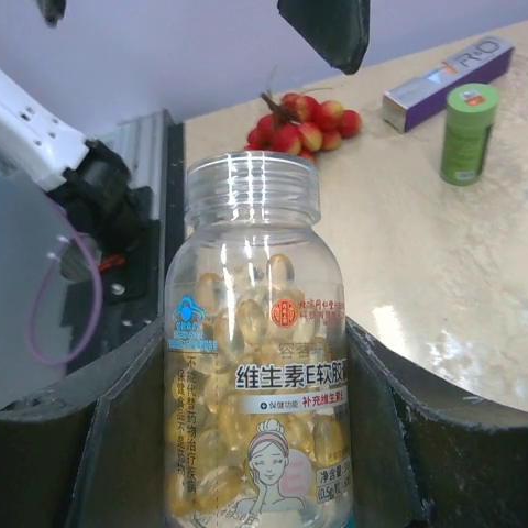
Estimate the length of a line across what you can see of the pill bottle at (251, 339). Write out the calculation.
Real span ~ 4.5 cm
Edges: (165, 340), (344, 338)
Apparent span = sqrt((344 - 165)**2 + (340 - 338)**2) = 179 px
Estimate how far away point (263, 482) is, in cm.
9.5
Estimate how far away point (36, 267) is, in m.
0.62
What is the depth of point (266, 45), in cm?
68.4
